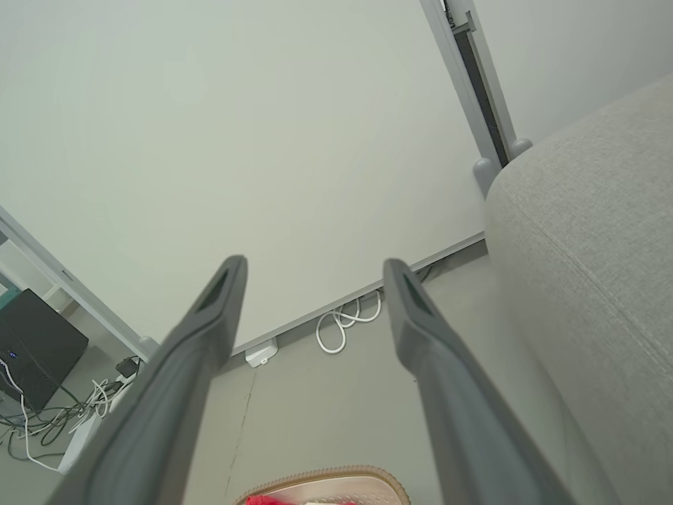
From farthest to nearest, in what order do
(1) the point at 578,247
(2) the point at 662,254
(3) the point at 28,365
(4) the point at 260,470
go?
(3) the point at 28,365
(4) the point at 260,470
(1) the point at 578,247
(2) the point at 662,254

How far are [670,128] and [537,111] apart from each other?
1.320 ft

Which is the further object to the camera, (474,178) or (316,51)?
(474,178)

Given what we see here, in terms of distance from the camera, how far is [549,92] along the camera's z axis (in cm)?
64.8

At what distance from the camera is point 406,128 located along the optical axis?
2.200ft

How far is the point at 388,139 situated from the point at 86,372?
1872mm

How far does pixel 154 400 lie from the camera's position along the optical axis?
0.200ft

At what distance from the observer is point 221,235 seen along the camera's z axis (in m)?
0.770

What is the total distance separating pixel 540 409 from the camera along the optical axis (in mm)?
530

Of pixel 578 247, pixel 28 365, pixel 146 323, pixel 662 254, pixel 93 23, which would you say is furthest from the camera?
pixel 28 365

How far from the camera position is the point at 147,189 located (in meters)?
0.707

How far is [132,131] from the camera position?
0.647 m

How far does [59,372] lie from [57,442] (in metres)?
0.676

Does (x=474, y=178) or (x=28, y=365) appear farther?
(x=28, y=365)

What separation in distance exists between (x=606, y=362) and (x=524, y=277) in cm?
13.4

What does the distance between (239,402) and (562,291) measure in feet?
2.699

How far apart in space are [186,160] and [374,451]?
66.0cm

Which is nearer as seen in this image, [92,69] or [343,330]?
[92,69]

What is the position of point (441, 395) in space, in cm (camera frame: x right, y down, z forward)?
(2.1, 2.8, 6.9)

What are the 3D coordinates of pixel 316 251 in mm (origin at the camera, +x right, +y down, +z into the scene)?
(-48, -2, 801)

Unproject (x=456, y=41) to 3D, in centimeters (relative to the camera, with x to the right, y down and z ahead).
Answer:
(20.9, -37.2, 60.3)

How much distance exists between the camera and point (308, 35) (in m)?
0.582

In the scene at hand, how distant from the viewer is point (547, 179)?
14.58 inches
